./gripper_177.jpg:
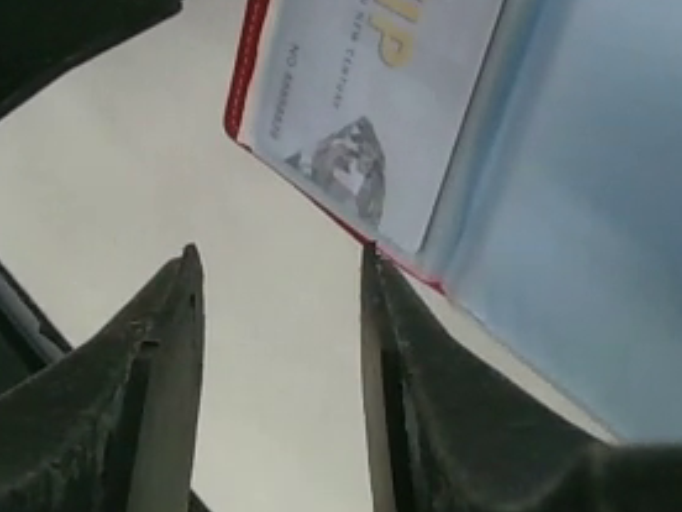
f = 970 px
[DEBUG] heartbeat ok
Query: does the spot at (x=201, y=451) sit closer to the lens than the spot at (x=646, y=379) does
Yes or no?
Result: no
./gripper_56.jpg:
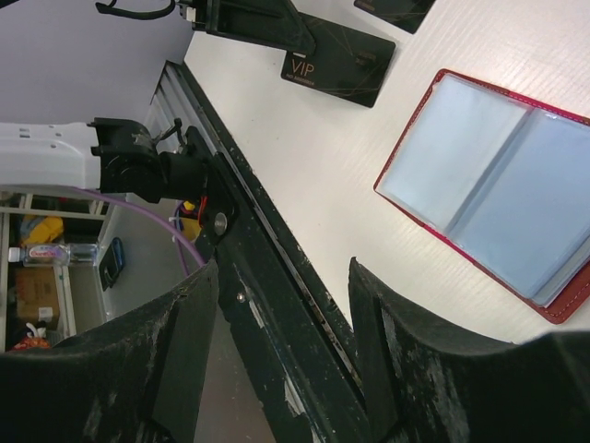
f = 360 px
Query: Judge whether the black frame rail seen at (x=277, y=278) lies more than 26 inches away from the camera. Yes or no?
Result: no
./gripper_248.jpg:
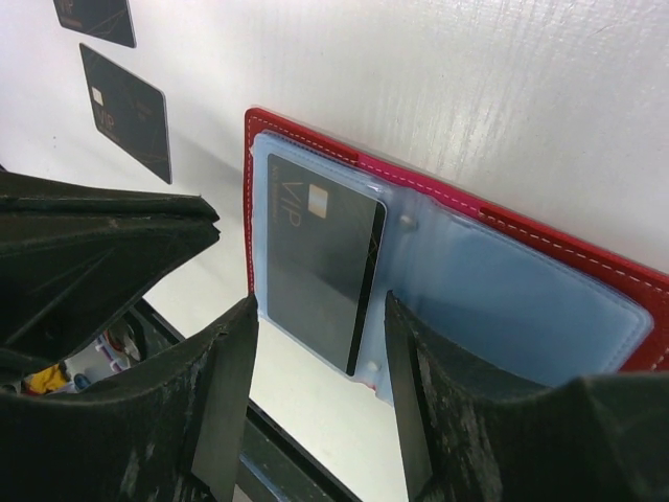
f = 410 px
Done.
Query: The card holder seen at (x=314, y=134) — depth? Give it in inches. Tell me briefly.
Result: 5.7 inches, roughly.
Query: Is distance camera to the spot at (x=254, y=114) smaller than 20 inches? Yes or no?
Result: yes
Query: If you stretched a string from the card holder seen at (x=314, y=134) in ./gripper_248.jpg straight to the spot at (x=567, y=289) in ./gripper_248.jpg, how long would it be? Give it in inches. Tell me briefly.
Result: roughly 3.7 inches
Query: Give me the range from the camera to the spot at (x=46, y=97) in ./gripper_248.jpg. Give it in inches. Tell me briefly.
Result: Depth: 11.9 inches.
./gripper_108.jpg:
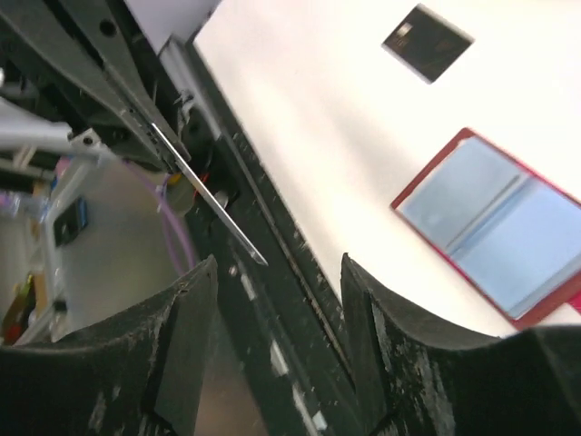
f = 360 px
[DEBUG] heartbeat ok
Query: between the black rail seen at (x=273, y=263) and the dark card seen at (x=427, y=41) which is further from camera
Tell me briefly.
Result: That would be the black rail.
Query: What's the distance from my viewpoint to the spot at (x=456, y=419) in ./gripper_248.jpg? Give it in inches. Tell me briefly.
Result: The camera is 2.4 inches from the spot at (x=456, y=419) in ./gripper_248.jpg.
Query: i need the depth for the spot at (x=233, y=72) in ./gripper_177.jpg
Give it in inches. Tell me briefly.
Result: About 9.9 inches.
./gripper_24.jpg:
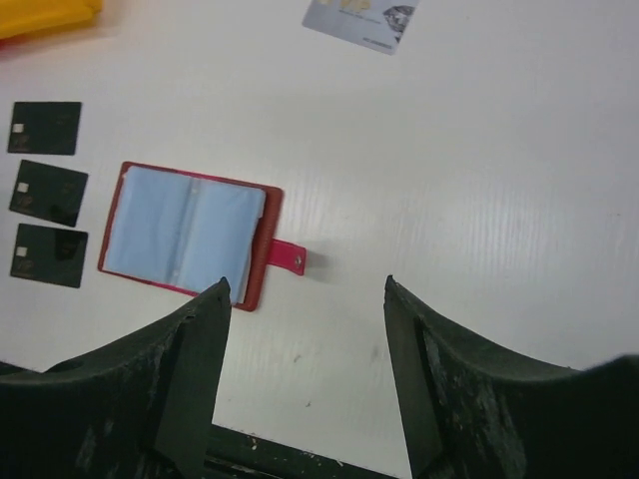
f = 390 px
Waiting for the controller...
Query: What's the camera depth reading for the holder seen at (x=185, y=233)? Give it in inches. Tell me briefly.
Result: 12.9 inches.
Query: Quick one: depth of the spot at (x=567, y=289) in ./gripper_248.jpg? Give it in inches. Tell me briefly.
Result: Roughly 4.2 inches from the viewpoint.
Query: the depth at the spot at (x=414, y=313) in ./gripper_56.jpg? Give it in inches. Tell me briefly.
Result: It's 3.6 inches away.
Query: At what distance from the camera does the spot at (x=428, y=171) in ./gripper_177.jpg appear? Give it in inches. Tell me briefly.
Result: Somewhere near 8.0 inches.
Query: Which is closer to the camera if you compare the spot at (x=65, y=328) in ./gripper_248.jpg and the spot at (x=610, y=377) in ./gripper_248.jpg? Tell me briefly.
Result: The spot at (x=610, y=377) in ./gripper_248.jpg is in front.
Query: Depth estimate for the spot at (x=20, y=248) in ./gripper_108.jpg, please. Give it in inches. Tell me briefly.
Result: 91.5 inches or so.
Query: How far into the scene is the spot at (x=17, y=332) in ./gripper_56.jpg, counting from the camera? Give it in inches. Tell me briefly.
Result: It's 74.3 inches away.
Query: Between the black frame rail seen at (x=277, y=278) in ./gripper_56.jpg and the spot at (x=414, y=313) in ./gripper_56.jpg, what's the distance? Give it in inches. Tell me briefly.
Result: They're about 12.1 inches apart.
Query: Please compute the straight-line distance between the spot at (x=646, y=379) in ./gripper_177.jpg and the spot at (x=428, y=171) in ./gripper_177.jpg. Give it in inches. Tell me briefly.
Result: roughly 2.3 inches
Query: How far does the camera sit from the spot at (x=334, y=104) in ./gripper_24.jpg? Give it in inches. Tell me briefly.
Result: Maybe 12.6 inches.
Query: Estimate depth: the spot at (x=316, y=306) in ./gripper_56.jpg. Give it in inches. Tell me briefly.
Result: It's roughly 13.8 inches from the lens.
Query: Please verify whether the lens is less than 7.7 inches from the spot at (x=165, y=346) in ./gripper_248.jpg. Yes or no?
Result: no
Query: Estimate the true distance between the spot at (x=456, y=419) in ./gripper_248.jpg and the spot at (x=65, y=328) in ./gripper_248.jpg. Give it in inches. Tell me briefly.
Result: roughly 6.1 inches
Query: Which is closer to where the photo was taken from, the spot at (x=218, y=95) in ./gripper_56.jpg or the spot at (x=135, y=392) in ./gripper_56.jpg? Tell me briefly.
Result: The spot at (x=135, y=392) in ./gripper_56.jpg is closer to the camera.
